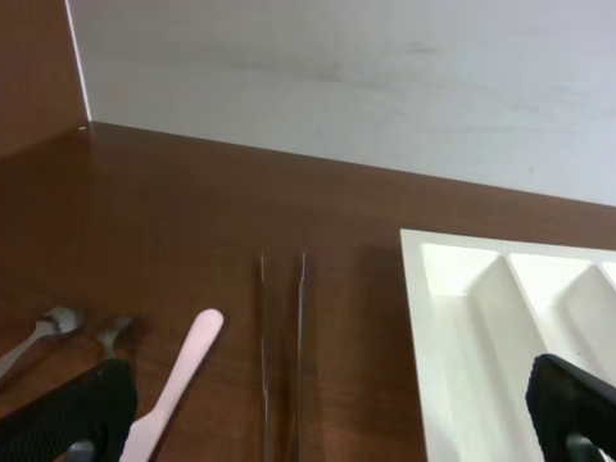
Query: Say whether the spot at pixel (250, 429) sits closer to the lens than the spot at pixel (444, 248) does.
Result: Yes
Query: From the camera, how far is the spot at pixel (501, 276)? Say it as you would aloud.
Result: Three hundred forty-seven millimetres
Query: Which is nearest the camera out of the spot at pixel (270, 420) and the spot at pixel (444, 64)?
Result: The spot at pixel (270, 420)
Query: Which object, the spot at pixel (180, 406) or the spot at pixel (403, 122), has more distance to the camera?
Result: The spot at pixel (403, 122)
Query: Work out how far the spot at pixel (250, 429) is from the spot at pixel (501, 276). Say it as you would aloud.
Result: Two hundred thirty-four millimetres
